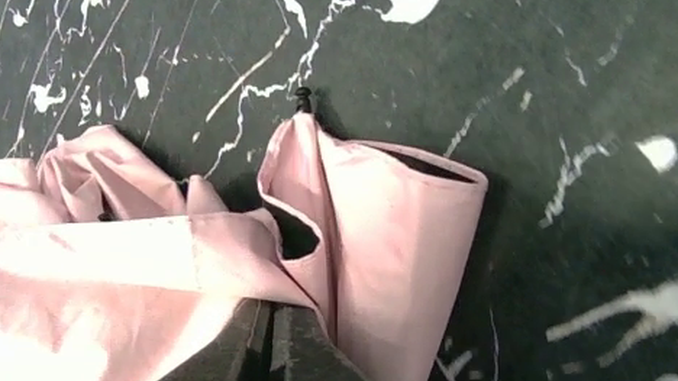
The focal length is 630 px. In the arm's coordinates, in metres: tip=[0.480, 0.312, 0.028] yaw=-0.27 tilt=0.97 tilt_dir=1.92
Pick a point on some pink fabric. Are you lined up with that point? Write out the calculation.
Pink fabric: at (113, 281)
Where the gripper would land if lowered vertically: (302, 295)
Error right in the image ~ -0.026 m
Error up in the image ~ 0.006 m
Image right, in the arm's axes = (cos(yaw), sin(yaw)) = (cos(-0.27), sin(-0.27)) = (0.964, -0.267)
Image up, in the arm's axes = (-sin(yaw), cos(yaw)) = (0.267, 0.964)
Move = error right * image right + error up * image up = -0.026 * (0.964, -0.267) + 0.006 * (0.267, 0.964) = (-0.023, 0.013) m
Target = tip + move = (0.480, 0.312) + (-0.023, 0.013) = (0.457, 0.325) m
Distance to move = sqrt((-0.023)**2 + 0.013**2) = 0.026 m
Lined up (within 0.02 m)? 0.026 >= 0.02, so no
